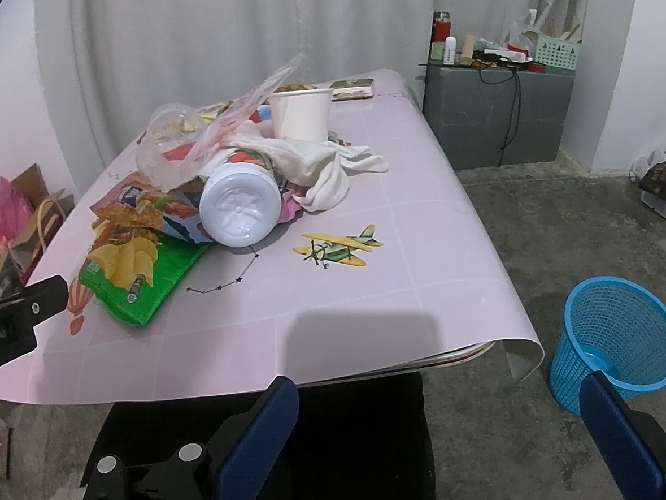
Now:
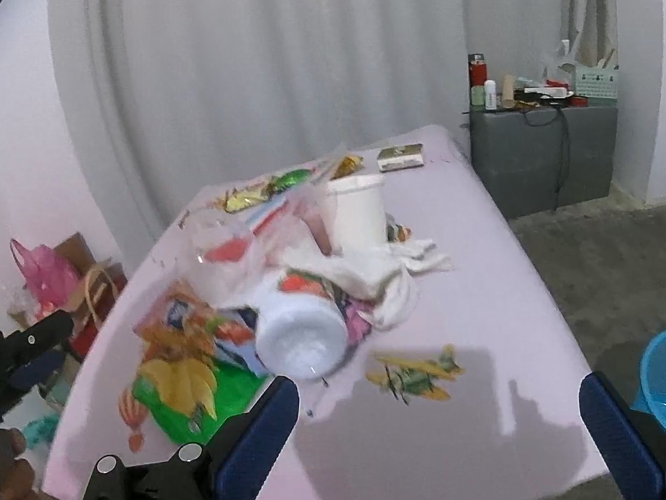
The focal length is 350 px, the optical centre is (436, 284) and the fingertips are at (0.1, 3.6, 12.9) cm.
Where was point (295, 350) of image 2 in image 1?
[232, 213]
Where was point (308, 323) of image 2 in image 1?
[248, 186]
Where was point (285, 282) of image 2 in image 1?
[232, 156]
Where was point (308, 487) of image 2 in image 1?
[229, 341]
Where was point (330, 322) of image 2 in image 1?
[267, 187]
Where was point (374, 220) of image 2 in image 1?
[318, 123]
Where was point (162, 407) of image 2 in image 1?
[105, 284]
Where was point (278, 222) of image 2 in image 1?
[230, 115]
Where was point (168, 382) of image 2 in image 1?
[113, 261]
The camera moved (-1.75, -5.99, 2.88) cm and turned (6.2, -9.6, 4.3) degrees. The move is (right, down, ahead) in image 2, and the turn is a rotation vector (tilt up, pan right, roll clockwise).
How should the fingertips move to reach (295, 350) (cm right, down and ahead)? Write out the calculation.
Same point in image 1: (232, 213)
Lens distortion: too large to triangulate
Depth by eye ≈ 21.9 cm
Right of the camera ≈ -9.5 cm
Down from the camera ≈ 4.4 cm
From the fingertips = (right, down, depth) - fingertips = (-9.5, 4.4, 21.9) - (0.1, 3.6, 12.9) = (-9.6, 0.8, 9.0) cm
Would the fingertips close on that exact spot? no
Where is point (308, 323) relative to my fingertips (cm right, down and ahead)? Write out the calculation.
Same point in image 1: (248, 186)
Lens distortion: too large to triangulate
Depth by eye ≈ 21.3 cm
Right of the camera ≈ -8.2 cm
Down from the camera ≈ 2.5 cm
From the fingertips = (right, down, depth) - fingertips = (-8.2, 2.5, 21.3) - (0.1, 3.6, 12.9) = (-8.3, -1.1, 8.4) cm
Would the fingertips close on that exact spot? no
